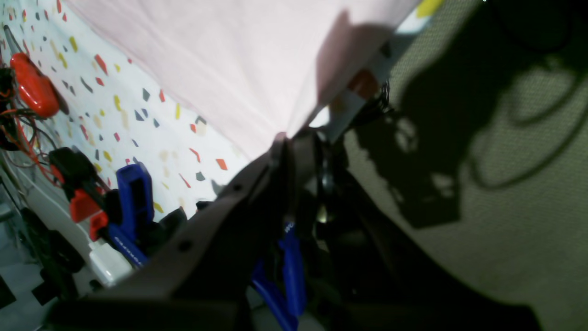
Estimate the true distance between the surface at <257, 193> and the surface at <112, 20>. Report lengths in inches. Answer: 7.0 in
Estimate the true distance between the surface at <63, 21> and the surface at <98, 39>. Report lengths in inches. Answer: 2.0 in
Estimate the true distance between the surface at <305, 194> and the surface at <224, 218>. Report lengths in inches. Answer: 1.1 in
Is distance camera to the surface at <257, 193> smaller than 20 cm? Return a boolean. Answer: True
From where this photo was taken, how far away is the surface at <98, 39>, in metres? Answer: 0.185 m
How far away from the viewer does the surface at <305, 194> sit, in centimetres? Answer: 8.7 cm
